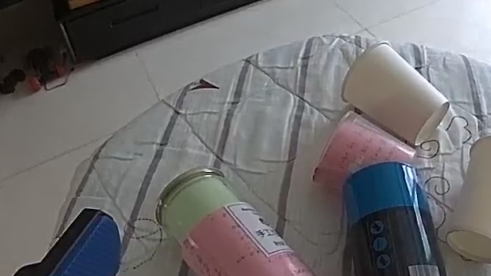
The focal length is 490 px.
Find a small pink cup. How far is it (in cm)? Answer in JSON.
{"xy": [355, 146], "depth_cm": 39.4}
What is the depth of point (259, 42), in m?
1.781
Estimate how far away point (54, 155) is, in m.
1.376
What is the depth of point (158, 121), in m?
0.494
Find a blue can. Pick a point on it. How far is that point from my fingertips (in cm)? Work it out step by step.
Where the fingertips would meet: at (315, 199), depth ~ 13.1 cm
Blue can: at (399, 267), depth ~ 30.9 cm
Forward = object depth - fingertip depth = 30.9 - 13.1 = 17.8 cm
Right of the fingertips ~ 5.7 cm
Down from the fingertips ~ 9.8 cm
Straight-line distance = sqrt(forward**2 + right**2 + down**2) = sqrt(17.8**2 + 5.7**2 + 9.8**2) = 21.1 cm
